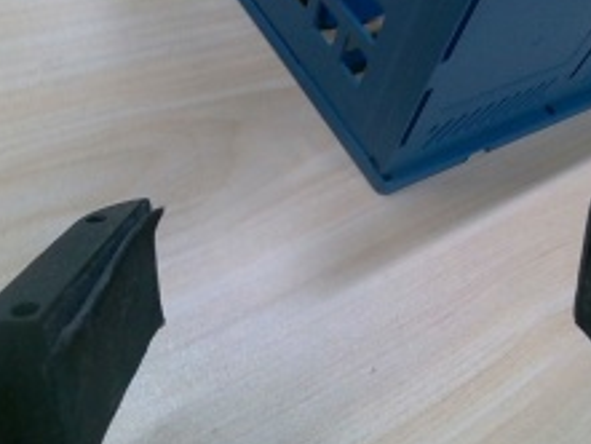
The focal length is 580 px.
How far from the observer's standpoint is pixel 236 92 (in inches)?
8.13

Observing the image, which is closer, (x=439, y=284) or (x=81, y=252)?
(x=81, y=252)

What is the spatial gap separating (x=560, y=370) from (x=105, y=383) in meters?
0.144

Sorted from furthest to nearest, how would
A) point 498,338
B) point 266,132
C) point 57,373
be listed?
point 266,132 → point 498,338 → point 57,373

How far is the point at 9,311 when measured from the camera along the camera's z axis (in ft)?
0.211

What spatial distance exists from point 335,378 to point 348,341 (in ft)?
0.038

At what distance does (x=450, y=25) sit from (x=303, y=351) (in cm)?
9.4

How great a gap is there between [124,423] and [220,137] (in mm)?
94

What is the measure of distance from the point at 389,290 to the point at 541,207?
0.233ft

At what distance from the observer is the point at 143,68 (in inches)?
8.05

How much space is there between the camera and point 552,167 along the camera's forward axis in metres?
0.216

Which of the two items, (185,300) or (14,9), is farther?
(14,9)

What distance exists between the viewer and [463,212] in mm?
197

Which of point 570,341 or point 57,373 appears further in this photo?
point 570,341

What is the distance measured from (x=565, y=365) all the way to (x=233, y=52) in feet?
0.511

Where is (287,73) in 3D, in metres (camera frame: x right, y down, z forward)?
(-0.003, -0.056, 0.216)

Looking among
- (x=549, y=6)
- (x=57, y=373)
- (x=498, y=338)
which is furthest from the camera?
(x=498, y=338)

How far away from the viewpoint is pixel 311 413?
154 millimetres

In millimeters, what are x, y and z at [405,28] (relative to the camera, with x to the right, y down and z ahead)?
(29, -51, 150)

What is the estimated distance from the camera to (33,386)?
64 millimetres

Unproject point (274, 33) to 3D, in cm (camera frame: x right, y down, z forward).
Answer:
(-0.8, -7.1, 21.7)

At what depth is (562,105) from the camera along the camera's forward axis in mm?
225

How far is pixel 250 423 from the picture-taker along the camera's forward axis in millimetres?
150
